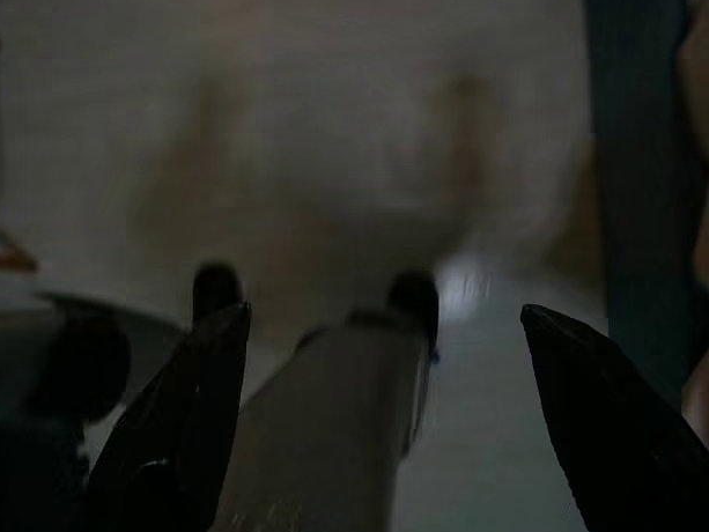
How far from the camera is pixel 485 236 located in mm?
576

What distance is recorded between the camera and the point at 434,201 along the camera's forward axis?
585 mm

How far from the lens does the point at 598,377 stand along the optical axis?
81mm

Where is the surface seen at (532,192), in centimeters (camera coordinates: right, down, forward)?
(21.8, -9.0, 56.1)

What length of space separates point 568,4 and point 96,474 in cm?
65.2

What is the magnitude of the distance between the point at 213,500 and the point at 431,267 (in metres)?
0.52

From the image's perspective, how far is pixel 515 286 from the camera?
57.2cm

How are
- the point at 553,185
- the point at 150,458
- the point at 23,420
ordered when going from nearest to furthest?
the point at 150,458 → the point at 23,420 → the point at 553,185

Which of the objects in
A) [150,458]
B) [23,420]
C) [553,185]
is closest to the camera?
[150,458]

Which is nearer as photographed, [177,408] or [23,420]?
[177,408]

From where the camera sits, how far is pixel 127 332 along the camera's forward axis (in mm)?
363

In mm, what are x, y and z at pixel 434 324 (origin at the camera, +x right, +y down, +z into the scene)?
(100, 71, 569)

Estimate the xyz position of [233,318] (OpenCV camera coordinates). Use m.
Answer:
(-0.026, 0.011, 0.101)

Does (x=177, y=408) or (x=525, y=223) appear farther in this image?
(x=525, y=223)

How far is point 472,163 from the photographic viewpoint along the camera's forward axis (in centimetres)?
57.2

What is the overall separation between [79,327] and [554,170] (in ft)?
1.70

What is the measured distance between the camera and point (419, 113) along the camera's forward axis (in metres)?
0.58

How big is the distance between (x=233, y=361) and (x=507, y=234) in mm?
518

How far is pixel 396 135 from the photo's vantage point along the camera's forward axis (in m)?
0.59

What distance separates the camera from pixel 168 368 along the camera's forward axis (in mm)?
82

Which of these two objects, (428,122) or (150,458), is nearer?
(150,458)

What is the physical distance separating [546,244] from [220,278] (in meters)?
0.42

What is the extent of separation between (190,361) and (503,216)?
53.6 centimetres
